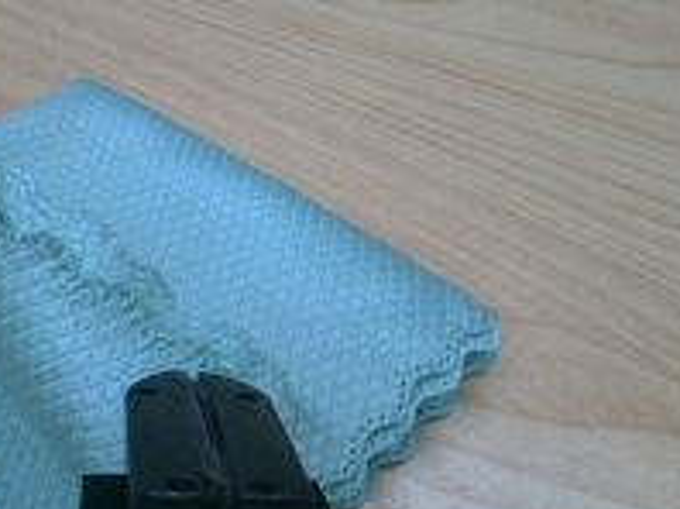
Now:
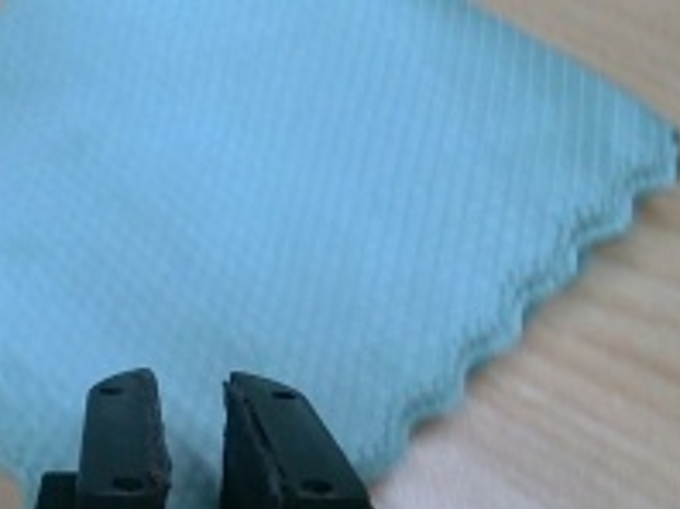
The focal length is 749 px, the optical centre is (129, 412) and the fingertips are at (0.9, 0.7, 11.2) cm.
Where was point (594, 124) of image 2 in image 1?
[430, 296]
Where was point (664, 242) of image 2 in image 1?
[483, 419]
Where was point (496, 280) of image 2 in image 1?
[348, 431]
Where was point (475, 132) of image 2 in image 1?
[329, 302]
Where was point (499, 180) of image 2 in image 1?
[350, 343]
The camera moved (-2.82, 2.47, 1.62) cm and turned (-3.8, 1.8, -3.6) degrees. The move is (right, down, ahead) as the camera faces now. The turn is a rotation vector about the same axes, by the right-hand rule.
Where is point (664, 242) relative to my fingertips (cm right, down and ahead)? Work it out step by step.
In image 1: (483, 419)
Lens distortion: small
With the camera's turn undone = (483, 419) rotated by (3.8, -1.8, 3.6) degrees = (455, 391)
Shift in x = 455 - 664 = -209 px
Pixels from centre = 455 - 129 = 326 px
Depth = (focal length * move right - pixels from centre * move ahead) / shift = (749 * (-2.82) - 326 * 1.62) / (-209) = (-2112.18 - 528.12) / (-209) = -2640.3 / (-209) = 12.6 cm
Right of the camera = (x - centre x) * depth / focal length = (664 - 129) * 12.6 / 749 = 9.0 cm
Down from the camera = (y - centre y) * depth / focal length = (242 - 412) * 12.6 / 749 = -2.9 cm
From the fingertips = (right, down, depth) - fingertips = (9.0, -2.9, 12.6) - (0.9, 0.7, 11.2) = (8.1, -3.6, 1.4) cm
Between the fingers? no
